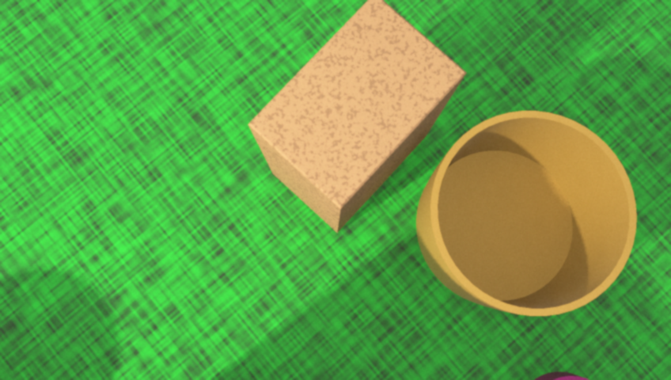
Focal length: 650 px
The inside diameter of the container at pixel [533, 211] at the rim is 9 centimeters.
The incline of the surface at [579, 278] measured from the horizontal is 88 degrees.
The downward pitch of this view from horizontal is 82 degrees.
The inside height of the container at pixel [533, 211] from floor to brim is 7 centimeters.
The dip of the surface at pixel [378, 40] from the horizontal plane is 0 degrees.
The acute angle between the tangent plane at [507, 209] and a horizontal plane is 0 degrees.
